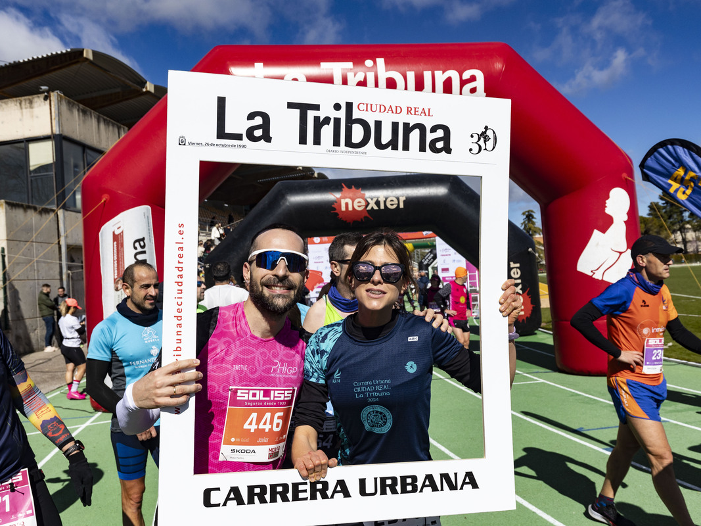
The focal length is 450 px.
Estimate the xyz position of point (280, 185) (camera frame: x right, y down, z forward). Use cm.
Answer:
(-138, -151, 880)

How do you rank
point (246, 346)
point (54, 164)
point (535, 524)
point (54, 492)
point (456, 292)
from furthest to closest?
point (54, 164)
point (456, 292)
point (54, 492)
point (535, 524)
point (246, 346)

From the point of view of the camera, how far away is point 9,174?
13.2m

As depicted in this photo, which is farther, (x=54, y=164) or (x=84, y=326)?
(x=54, y=164)

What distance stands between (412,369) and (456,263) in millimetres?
12912

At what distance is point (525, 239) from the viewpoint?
33.6 ft

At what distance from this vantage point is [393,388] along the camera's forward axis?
5.41 ft

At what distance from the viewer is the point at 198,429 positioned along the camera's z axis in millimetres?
1524

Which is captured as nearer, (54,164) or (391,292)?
(391,292)

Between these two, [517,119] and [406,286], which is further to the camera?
[517,119]

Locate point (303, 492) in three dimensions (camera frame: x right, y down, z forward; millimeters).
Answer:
(-155, 752, 1474)

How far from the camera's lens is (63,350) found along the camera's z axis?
7.04 m

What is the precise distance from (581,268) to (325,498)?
6162 mm

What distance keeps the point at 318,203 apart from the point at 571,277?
4.30m

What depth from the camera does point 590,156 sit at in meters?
6.16

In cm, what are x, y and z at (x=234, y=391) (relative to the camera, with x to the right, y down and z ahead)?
(-43, 47, 165)

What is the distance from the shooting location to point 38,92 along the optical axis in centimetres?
1636

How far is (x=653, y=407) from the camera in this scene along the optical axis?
9.80ft

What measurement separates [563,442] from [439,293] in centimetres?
449

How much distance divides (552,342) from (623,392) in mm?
8076

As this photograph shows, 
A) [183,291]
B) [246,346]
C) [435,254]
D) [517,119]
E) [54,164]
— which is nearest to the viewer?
[183,291]

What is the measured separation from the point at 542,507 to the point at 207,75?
12.5 feet

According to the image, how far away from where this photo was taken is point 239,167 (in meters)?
4.33
